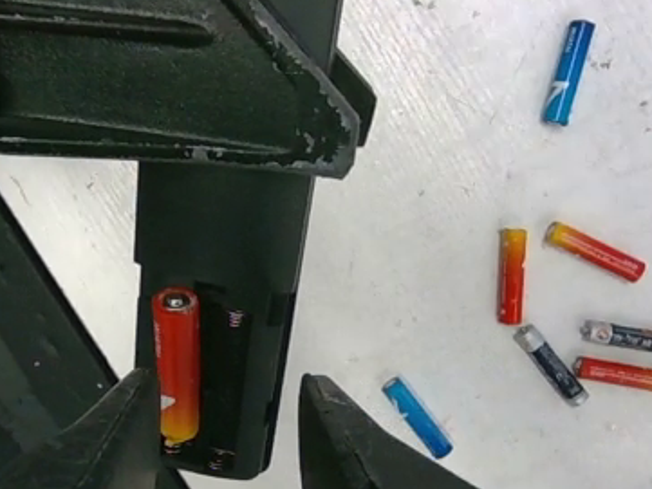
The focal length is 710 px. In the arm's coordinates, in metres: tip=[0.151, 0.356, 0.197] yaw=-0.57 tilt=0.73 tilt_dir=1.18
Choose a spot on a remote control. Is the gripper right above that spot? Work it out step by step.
Remote control: pixel (244, 253)
Going straight down, the gripper lands at: (239, 362)
Gap right in the image ≈ 0.002 m
Gap up in the image ≈ 0.026 m
Image right, in the arm's axes = (cos(yaw), sin(yaw)) = (cos(-0.57), sin(-0.57)) = (0.842, -0.540)
Image up, in the arm's axes = (-sin(yaw), cos(yaw)) = (0.540, 0.842)
Move = gap right × image right + gap up × image up = 0.002 × (0.842, -0.540) + 0.026 × (0.540, 0.842) = (0.016, 0.021) m
Goal = tip + move = (0.151, 0.356) + (0.016, 0.021) = (0.167, 0.377) m
Length of the move = √(0.016² + 0.021²) = 0.026 m
Lined up (within 0.02 m)? 0.026 ≥ 0.02, so no
